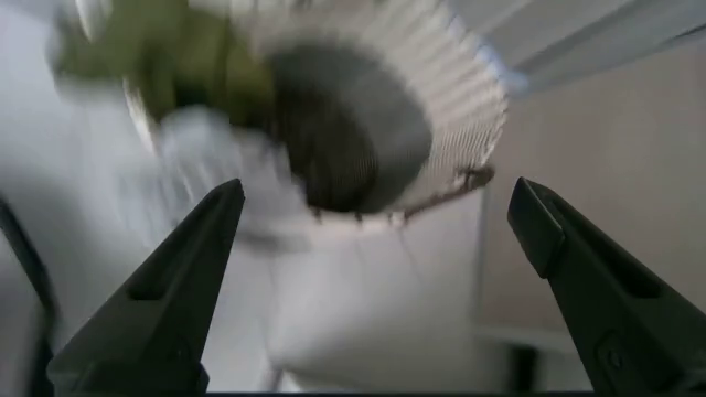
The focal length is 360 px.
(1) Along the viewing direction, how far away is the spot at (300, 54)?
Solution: 60 cm
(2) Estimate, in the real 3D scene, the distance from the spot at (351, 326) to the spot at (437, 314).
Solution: 28 cm
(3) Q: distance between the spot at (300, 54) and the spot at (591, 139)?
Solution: 84 cm
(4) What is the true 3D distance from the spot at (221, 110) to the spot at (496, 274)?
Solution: 93 cm
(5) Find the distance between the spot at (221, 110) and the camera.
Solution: 38 cm
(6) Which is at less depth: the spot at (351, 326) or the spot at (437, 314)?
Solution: The spot at (351, 326)
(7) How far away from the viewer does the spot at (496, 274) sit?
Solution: 104 cm
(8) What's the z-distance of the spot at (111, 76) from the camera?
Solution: 30 cm
